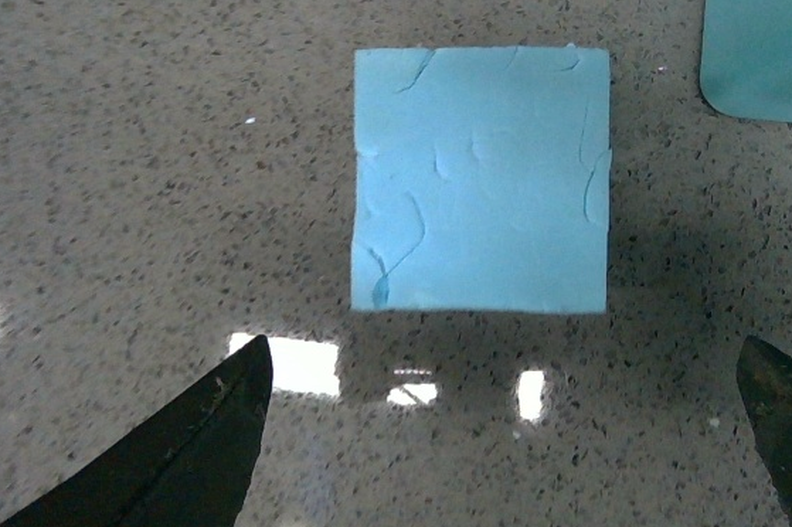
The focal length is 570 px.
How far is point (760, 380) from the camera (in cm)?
9.4
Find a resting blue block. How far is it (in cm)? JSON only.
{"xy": [483, 155], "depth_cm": 12.3}
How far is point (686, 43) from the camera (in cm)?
18.0
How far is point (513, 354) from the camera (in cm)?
17.6
